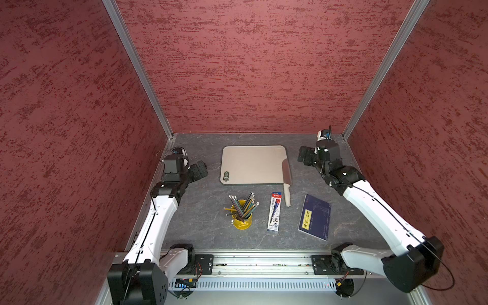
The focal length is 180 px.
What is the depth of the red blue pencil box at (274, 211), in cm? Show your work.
Opposite edges: (272, 231), (276, 191)
Actual span ≈ 19.2 cm
Span in the image = √((276 − 272)² + (231 − 191)²) = 40 px
Depth = focal length × actual span ÷ span in the image = 180 × 19.2 ÷ 40 = 86.4 cm
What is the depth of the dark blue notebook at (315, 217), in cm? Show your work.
Opposite edges: (300, 214), (330, 220)
Actual span ≈ 14.1 cm
Span in the image = √((330 − 300)² + (220 − 214)²) = 31 px
Depth = focal length × actual span ÷ span in the image = 180 × 14.1 ÷ 31 = 81.9 cm
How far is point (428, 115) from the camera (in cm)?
69.6
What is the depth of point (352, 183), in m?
0.510
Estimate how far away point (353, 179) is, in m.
0.521
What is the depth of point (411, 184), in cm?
76.7
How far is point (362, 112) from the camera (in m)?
1.096
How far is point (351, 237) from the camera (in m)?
0.831
